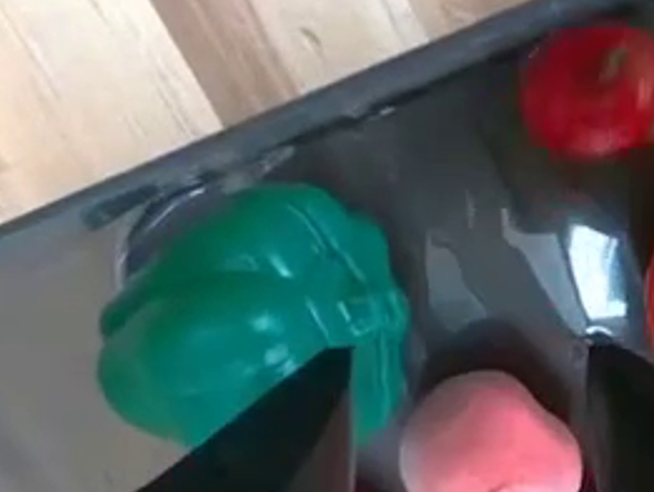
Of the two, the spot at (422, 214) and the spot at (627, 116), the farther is the spot at (422, 214).
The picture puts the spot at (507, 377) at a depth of 5.8 inches.
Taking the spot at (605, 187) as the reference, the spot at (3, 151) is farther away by 1.1 inches.
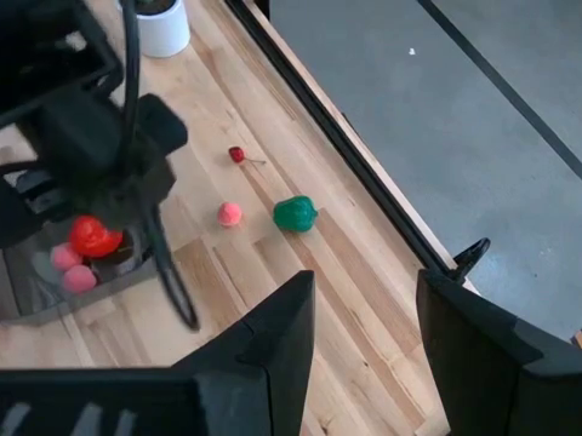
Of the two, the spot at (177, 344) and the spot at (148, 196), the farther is the spot at (177, 344).
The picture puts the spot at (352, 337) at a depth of 19.5 inches.
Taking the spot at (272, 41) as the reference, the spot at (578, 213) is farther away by 34.8 inches.
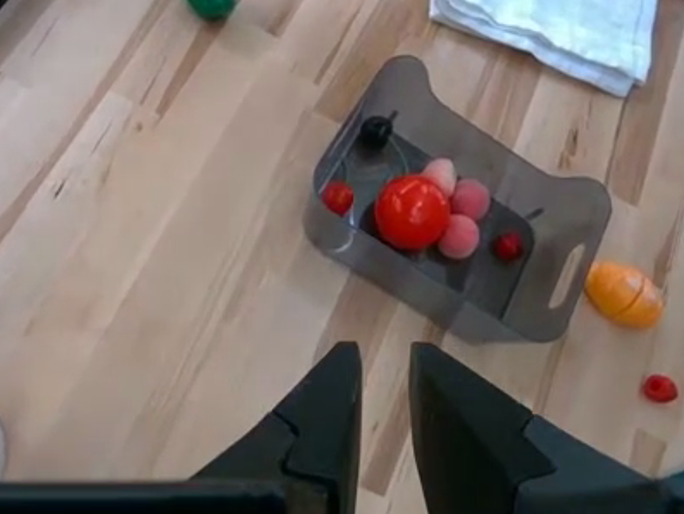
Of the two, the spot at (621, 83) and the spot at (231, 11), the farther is the spot at (621, 83).
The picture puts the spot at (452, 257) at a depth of 17.2 inches.
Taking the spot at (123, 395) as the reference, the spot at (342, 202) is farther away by 2.4 inches.
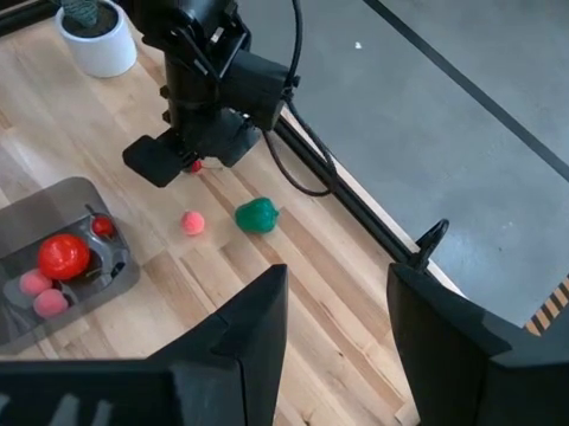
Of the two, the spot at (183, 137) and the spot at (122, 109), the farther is the spot at (122, 109).
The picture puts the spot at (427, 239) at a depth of 20.8 inches.
